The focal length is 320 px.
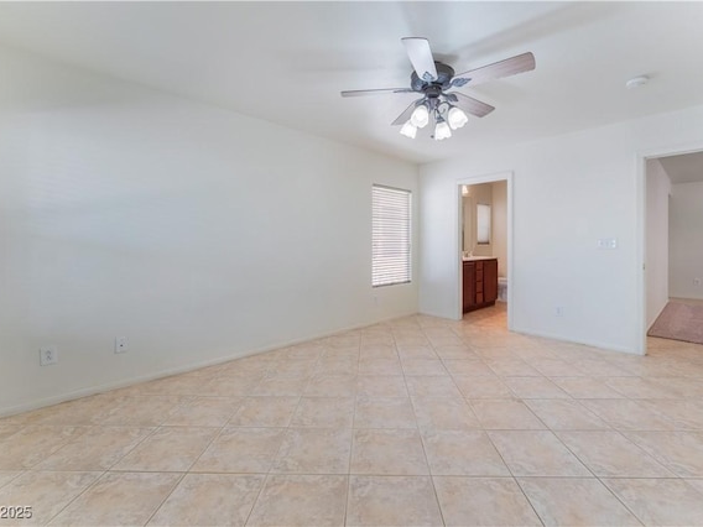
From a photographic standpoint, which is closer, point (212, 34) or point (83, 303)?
point (212, 34)

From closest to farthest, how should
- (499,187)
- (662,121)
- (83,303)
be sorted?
(83,303) → (662,121) → (499,187)

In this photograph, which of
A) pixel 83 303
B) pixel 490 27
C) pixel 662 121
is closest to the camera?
pixel 490 27

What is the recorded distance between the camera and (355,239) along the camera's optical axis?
4422mm

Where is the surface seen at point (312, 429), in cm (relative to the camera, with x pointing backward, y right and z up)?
(-206, -25, -107)

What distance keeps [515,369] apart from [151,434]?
9.72ft

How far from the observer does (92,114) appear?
250 cm

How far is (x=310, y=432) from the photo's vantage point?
2.03 metres

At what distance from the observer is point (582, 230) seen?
12.2ft

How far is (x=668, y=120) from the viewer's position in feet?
10.3

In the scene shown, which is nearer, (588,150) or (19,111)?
(19,111)

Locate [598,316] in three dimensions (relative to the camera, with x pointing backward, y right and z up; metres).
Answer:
(-3.62, 2.83, -0.60)

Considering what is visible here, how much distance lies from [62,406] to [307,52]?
307cm

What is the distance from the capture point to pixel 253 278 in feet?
11.2

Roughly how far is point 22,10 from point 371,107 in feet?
7.74

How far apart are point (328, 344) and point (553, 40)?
132 inches

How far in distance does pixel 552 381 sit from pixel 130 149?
404cm

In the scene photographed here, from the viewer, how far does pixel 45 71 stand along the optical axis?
233 cm

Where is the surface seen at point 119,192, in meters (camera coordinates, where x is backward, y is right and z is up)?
(-2.61, -1.87, 0.57)

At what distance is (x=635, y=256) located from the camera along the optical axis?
3.34 metres

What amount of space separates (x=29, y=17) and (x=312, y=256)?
2.82 metres

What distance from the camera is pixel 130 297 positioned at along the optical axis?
269cm
